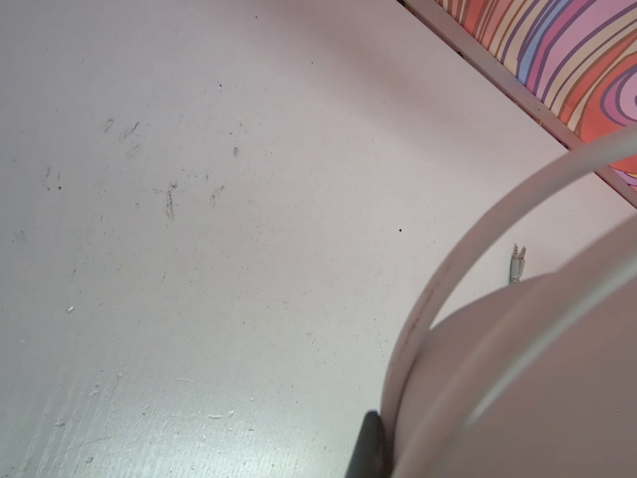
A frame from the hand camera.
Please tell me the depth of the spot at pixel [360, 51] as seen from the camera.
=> 0.283 meters
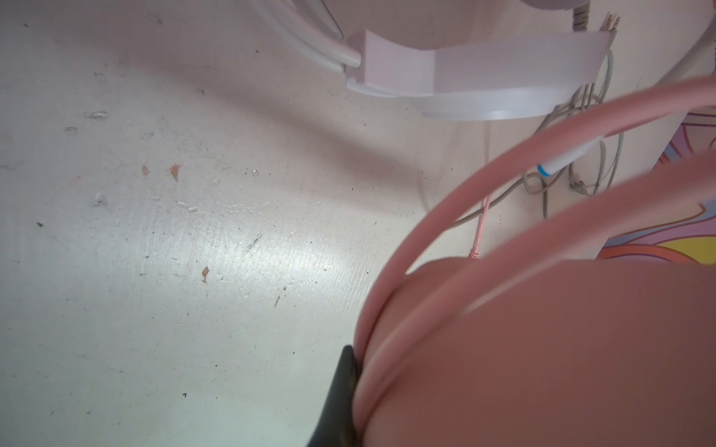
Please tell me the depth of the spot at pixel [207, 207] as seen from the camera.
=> 0.148 meters
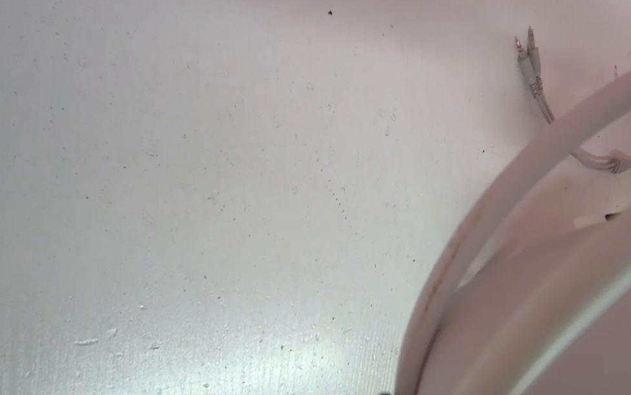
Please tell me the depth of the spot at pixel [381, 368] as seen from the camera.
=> 0.325 meters
